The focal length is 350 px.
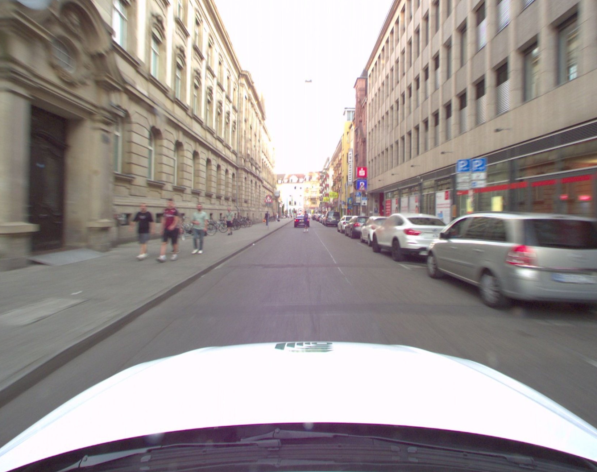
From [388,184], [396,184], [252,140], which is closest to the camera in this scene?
[396,184]

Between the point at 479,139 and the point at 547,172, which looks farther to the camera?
the point at 479,139

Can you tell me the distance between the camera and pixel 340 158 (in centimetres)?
6743

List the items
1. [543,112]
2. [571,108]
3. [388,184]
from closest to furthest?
[571,108]
[543,112]
[388,184]

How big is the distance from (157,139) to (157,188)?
265 cm

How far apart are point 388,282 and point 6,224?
8385 mm

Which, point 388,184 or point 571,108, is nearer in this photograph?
point 571,108

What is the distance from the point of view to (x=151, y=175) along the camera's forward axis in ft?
60.1

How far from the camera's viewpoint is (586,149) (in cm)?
1112

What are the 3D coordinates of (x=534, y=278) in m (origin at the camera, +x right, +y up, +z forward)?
(3.52, -0.62, 5.31)

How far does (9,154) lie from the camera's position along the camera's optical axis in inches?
296

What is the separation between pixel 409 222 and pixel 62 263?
9870mm

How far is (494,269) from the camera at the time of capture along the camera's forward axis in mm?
5739

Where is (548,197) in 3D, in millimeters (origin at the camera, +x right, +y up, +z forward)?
(9339, 1441, 13046)

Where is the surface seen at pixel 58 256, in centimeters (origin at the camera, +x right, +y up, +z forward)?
(-640, -51, 945)

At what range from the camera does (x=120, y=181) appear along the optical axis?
14.3 metres

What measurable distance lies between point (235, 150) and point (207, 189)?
1183cm

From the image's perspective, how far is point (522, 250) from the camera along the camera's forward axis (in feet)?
17.6

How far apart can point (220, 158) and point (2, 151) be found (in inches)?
950

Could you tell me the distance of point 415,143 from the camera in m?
24.6

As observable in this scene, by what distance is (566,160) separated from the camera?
519 inches

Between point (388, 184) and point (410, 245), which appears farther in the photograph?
point (388, 184)

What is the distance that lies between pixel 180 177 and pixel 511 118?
17.8 meters
